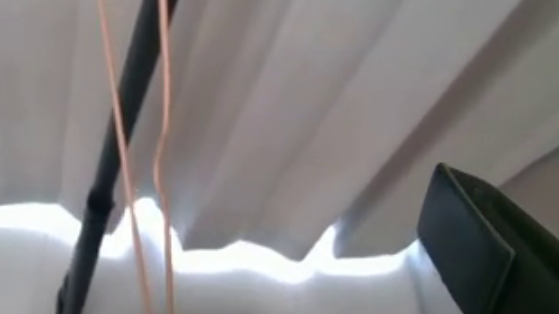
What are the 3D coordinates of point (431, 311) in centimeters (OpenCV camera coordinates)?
(35.7, 37.0, 146.1)

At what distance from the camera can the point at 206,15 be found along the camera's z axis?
822mm

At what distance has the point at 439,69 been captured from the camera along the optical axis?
930mm

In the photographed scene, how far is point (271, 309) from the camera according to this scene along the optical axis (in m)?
1.31

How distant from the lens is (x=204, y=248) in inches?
51.67

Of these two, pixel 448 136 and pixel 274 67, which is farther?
pixel 448 136

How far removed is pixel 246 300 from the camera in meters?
1.30

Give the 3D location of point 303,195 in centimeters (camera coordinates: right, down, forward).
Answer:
(4.4, 7.8, 119.0)

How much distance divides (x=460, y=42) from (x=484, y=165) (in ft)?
1.19

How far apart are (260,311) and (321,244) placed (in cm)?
24.4

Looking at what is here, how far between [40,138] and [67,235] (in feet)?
0.92

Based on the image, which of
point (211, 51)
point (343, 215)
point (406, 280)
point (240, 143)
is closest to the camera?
point (211, 51)

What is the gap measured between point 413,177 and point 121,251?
61.9cm

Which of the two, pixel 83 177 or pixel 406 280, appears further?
pixel 406 280

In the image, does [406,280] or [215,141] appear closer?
[215,141]

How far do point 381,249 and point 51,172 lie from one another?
2.563ft

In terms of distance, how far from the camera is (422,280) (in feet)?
4.92

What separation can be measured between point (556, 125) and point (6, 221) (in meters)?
1.06

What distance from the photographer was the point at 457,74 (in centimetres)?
92.7

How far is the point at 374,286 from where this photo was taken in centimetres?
145.4

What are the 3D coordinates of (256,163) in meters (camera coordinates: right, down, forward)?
(-0.044, 0.012, 1.084)

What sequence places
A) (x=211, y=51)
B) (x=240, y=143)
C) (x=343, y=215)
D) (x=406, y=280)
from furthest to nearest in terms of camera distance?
(x=406, y=280) → (x=343, y=215) → (x=240, y=143) → (x=211, y=51)

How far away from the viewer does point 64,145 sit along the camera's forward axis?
3.379 ft
